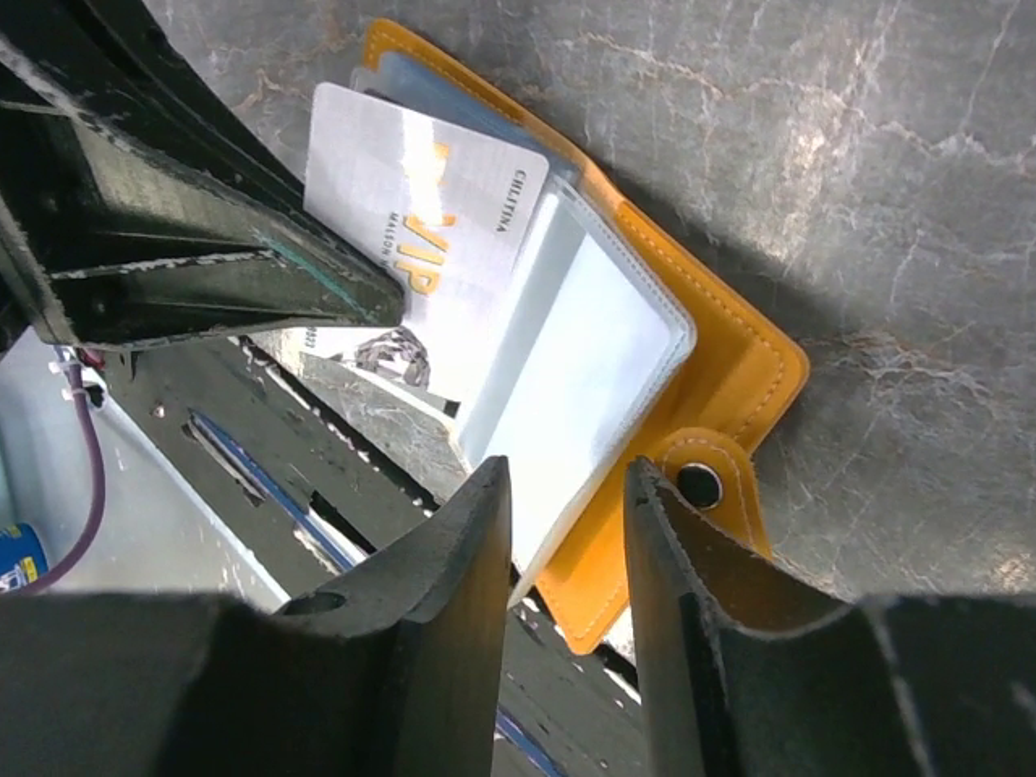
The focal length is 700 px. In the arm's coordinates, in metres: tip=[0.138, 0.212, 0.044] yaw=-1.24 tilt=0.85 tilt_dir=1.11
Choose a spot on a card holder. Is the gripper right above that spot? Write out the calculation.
Card holder: at (737, 384)
Where the gripper would land: (605, 449)
Offset right in the picture ≈ 0.025 m
Offset up in the picture ≈ 0.018 m
Picture right, in the arm's axes = (cos(yaw), sin(yaw)) = (cos(-1.24), sin(-1.24)) = (0.325, -0.946)
Picture up, in the arm's axes = (-sin(yaw), cos(yaw)) = (0.946, 0.325)
Move = offset right × picture right + offset up × picture up = 0.025 × (0.325, -0.946) + 0.018 × (0.946, 0.325) = (0.025, -0.018) m
Goal = tip + move = (0.138, 0.212) + (0.025, -0.018) = (0.163, 0.194) m
Length of the move = √(0.025² + (-0.018)²) = 0.031 m
Lined up (within 0.02 m)? 0.031 ≥ 0.02, so no
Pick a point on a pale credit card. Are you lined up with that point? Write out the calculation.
Pale credit card: at (423, 190)
Where the gripper would land: (605, 449)
Offset right in the picture ≈ -0.052 m
Offset up in the picture ≈ 0.056 m
Picture right, in the arm's axes = (cos(yaw), sin(yaw)) = (cos(-1.24), sin(-1.24)) = (0.325, -0.946)
Picture up, in the arm's axes = (-sin(yaw), cos(yaw)) = (0.946, 0.325)
Move = offset right × picture right + offset up × picture up = -0.052 × (0.325, -0.946) + 0.056 × (0.946, 0.325) = (0.036, 0.067) m
Goal = tip + move = (0.138, 0.212) + (0.036, 0.067) = (0.174, 0.279) m
Length of the move = √(0.036² + 0.067²) = 0.076 m
Lined up (within 0.02 m)? 0.076 ≥ 0.02, so no
